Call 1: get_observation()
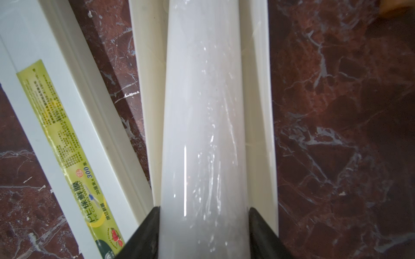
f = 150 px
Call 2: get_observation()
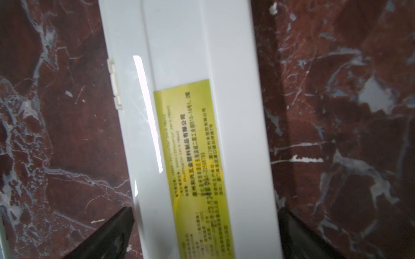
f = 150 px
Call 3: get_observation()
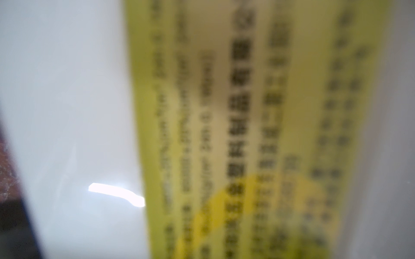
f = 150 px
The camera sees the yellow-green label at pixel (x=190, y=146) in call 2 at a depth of 74 mm.
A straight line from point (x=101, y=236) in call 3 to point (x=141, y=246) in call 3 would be 17 mm long.
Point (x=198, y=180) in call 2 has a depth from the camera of 75 mm.
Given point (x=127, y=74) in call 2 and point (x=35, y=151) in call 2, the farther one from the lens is point (x=35, y=151) in call 2.
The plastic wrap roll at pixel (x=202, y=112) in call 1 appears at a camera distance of 83 mm.
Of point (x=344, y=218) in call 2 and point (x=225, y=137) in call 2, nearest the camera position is point (x=225, y=137) in call 2.
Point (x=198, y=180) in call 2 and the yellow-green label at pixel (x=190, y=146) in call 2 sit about 17 mm from each other.
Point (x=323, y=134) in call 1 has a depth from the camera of 152 mm.
